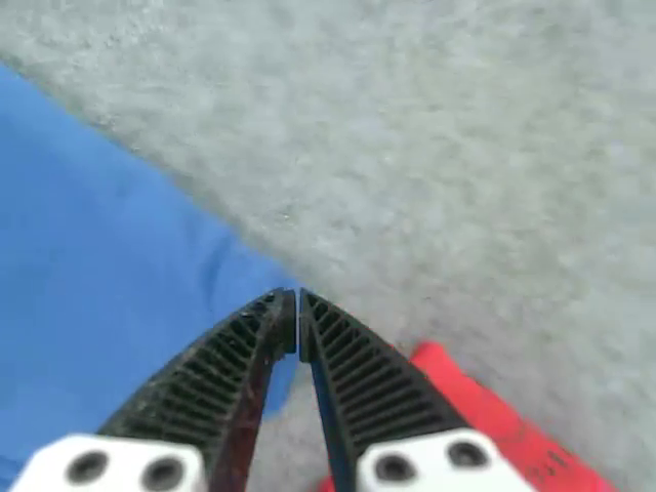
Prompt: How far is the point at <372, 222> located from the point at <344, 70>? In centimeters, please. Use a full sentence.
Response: The point at <344, 70> lies at a distance from the point at <372, 222> of about 6.4 cm.

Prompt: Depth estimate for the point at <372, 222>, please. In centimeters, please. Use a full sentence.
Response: The distance from the camera to the point at <372, 222> is 20.0 cm.

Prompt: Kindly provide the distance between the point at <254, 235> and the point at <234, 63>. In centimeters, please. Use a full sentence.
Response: A straight line from the point at <254, 235> to the point at <234, 63> would be 6.8 cm long.

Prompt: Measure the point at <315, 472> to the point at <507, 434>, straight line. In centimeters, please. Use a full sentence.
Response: Taking depth into account, the point at <315, 472> and the point at <507, 434> are 8.6 cm apart.

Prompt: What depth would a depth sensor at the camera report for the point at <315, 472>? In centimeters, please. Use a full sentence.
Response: From the viewpoint of this photo, the point at <315, 472> is 20.9 cm away.

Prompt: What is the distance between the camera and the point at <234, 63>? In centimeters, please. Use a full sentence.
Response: In this image, the depth of the point at <234, 63> is roughly 18.1 cm.

